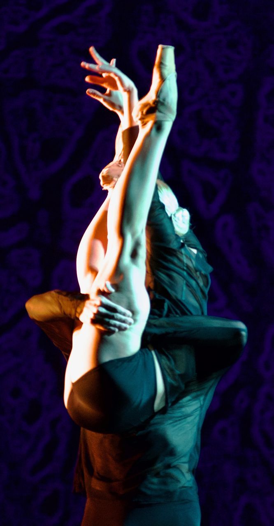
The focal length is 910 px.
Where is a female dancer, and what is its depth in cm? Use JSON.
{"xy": [119, 356], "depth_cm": 241.1}
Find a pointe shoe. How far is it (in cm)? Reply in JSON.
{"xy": [159, 90], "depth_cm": 251.2}
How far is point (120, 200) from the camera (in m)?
2.45
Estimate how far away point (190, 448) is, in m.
2.69
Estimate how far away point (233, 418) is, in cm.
361.9
